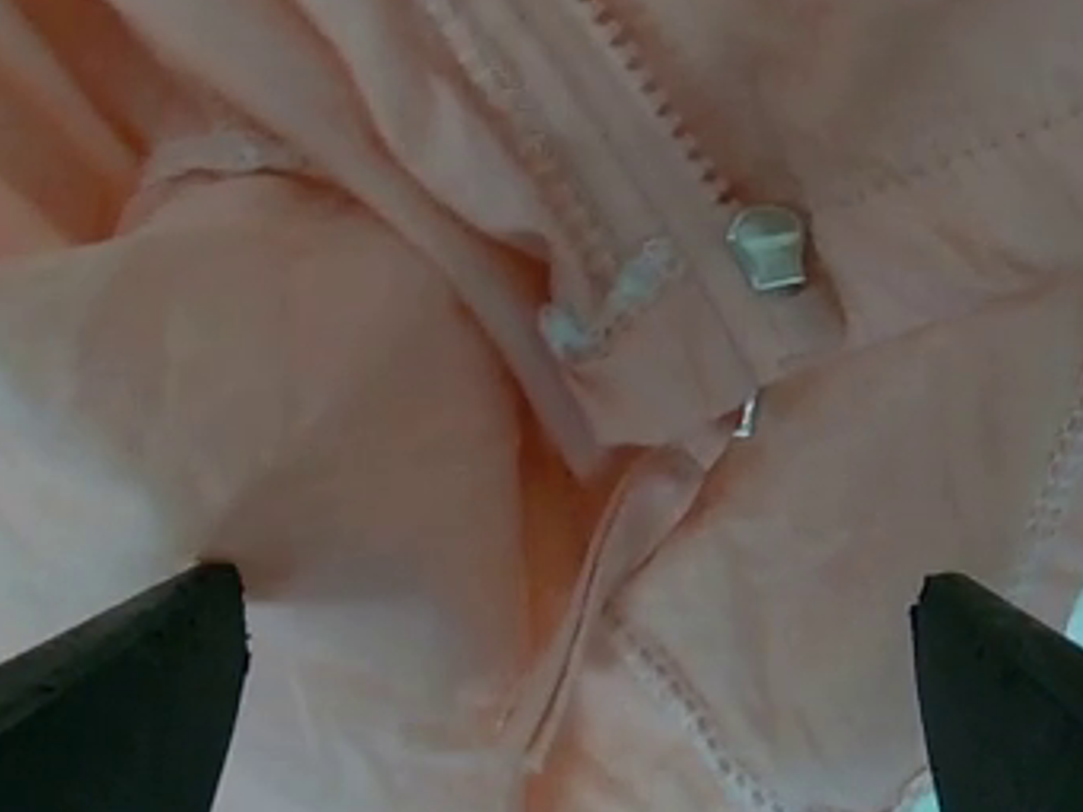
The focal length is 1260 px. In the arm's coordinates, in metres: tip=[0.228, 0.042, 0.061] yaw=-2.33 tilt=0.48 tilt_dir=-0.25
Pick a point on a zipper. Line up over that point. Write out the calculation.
Zipper: pixel (533, 52)
Where the gripper would land: (603, 548)
Gap right in the image ≈ -0.008 m
Gap up in the image ≈ 0.061 m
Image right, in the arm's axes = (cos(yaw), sin(yaw)) = (cos(-2.33), sin(-2.33)) = (-0.688, -0.725)
Image up, in the arm's axes = (-sin(yaw), cos(yaw)) = (0.725, -0.688)
Move = gap right * image right + gap up * image up = -0.008 * (-0.688, -0.725) + 0.061 * (0.725, -0.688) = (0.050, -0.036) m
New position = tip + move = (0.228, 0.042) + (0.050, -0.036) = (0.278, 0.006) m
Distance to move = sqrt(0.050^2 + (-0.036)^2) = 0.062 m
Lined up before moving (within 0.02 m)? 0.062 >= 0.02, so no
